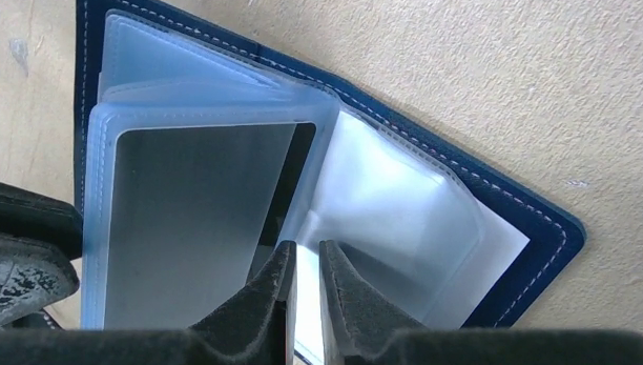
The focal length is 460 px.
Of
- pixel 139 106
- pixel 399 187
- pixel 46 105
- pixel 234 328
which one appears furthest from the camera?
pixel 46 105

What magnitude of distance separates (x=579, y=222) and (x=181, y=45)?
0.388ft

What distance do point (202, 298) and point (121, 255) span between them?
0.127 ft

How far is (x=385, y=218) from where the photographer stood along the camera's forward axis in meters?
0.13

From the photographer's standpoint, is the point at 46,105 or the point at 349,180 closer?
the point at 349,180

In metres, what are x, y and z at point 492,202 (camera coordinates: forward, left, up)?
(0.119, -0.044, -0.005)

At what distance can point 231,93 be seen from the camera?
0.13 m

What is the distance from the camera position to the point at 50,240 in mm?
106

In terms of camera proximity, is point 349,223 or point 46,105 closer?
point 349,223

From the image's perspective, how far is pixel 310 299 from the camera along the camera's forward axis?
0.16 metres

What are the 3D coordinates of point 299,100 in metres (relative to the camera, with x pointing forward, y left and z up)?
(0.130, 0.006, 0.023)

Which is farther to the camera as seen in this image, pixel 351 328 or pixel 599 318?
pixel 599 318

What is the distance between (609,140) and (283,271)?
0.08 m

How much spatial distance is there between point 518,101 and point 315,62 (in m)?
0.06

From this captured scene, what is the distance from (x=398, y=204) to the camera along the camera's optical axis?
0.428ft

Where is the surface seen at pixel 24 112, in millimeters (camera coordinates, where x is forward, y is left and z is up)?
(234, 155, 37)

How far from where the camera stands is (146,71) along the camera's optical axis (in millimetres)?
142

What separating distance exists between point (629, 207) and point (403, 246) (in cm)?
5.6

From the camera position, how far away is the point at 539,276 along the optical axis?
118 mm

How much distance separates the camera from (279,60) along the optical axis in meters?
0.14

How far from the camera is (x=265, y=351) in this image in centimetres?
6.8

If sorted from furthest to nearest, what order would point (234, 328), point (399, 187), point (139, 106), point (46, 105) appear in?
point (46, 105)
point (399, 187)
point (139, 106)
point (234, 328)

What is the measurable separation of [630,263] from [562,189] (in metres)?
0.02
